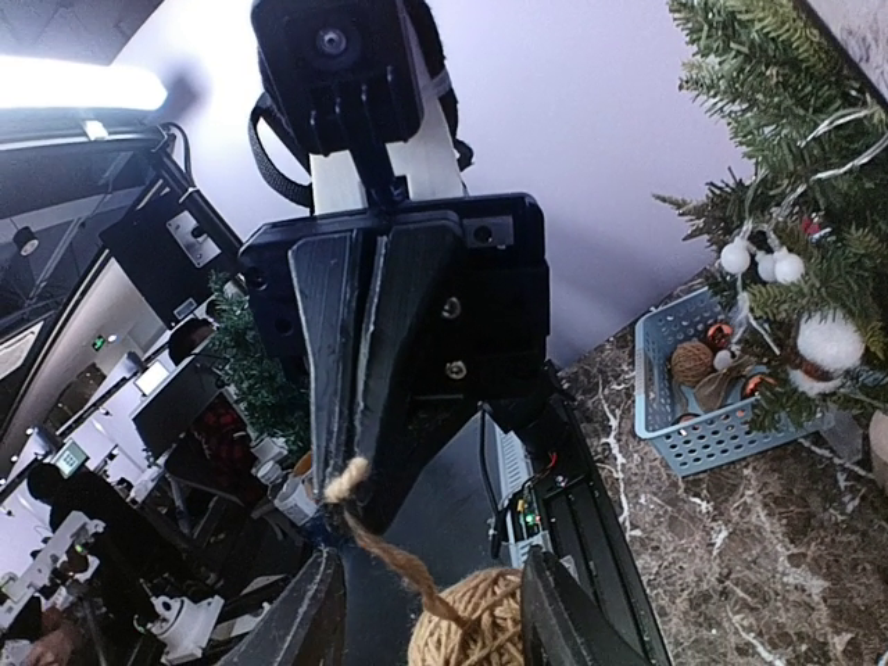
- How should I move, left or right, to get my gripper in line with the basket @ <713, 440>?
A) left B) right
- B
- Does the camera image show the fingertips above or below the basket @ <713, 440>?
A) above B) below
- B
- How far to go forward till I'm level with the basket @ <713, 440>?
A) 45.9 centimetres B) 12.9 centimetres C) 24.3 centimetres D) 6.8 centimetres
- C
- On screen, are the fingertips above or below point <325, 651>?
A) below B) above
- B
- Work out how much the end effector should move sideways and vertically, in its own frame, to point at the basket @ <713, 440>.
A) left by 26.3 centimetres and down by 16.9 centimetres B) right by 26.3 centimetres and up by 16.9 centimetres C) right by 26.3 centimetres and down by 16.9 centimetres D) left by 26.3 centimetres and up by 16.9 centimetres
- C
